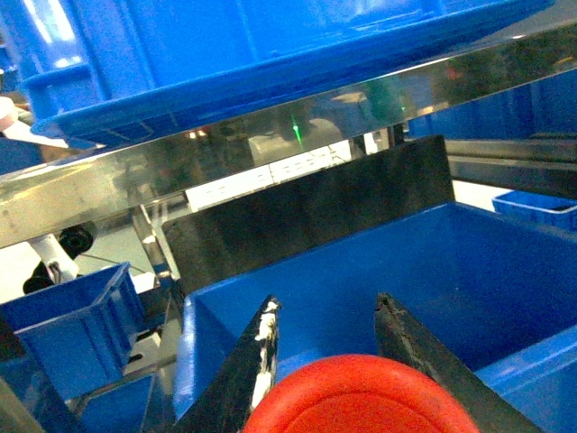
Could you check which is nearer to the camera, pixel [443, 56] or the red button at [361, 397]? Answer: The red button at [361, 397]
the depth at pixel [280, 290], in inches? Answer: Approx. 21.4 inches
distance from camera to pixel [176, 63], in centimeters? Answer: Approx. 20.2 centimeters
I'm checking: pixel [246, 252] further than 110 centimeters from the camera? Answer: Nope
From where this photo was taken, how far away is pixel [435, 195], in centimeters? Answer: Approx. 60.5 centimeters
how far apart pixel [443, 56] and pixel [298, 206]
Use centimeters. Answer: Approx. 32.3 centimeters
